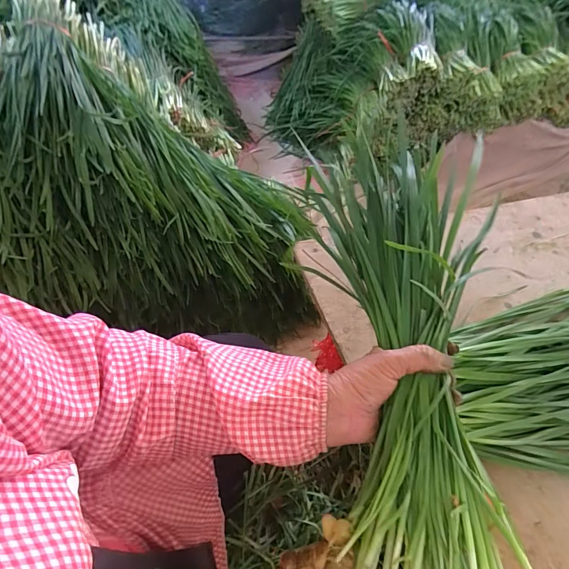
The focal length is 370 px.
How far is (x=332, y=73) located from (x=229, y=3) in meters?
0.745

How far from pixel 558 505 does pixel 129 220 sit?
654 millimetres

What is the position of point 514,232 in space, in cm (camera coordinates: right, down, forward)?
(38.5, -8.0, 65.7)

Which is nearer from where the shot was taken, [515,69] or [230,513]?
[230,513]

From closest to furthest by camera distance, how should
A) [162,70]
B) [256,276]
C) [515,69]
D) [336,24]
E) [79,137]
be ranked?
[79,137] → [256,276] → [162,70] → [515,69] → [336,24]

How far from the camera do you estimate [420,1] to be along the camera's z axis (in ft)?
4.027

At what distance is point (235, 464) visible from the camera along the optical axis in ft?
2.020

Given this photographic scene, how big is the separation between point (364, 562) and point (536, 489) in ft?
0.814

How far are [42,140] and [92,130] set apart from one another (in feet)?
0.243

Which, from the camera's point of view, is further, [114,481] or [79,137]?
[79,137]

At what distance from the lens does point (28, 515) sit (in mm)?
167

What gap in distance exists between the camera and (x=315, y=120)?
4.276ft

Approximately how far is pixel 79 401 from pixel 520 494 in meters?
0.444

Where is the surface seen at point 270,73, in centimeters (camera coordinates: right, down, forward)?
(-6.5, -84.4, 163.2)

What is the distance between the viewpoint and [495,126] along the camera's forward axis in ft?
3.993

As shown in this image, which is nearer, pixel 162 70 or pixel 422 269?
pixel 422 269

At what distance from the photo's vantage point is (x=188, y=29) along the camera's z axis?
3.818ft

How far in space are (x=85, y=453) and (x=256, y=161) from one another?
3.752 ft

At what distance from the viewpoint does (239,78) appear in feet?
5.346

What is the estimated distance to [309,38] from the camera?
1396 mm

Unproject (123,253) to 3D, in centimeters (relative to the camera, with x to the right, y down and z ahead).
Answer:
(-25.7, -4.4, 58.5)

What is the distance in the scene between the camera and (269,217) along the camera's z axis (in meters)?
0.804

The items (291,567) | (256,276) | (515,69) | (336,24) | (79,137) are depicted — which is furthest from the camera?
(336,24)
